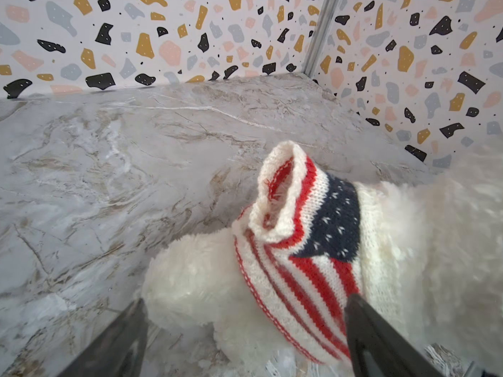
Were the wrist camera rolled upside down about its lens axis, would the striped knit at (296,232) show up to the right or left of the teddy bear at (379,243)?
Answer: right
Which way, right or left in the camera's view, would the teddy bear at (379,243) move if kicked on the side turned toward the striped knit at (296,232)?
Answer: right
